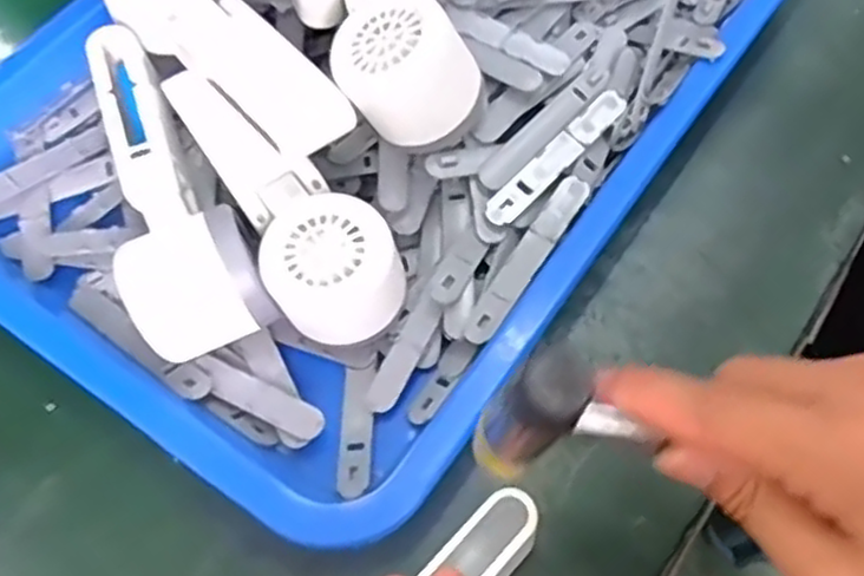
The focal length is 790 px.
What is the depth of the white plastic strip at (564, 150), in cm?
38.9
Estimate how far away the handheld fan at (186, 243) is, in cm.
37.9
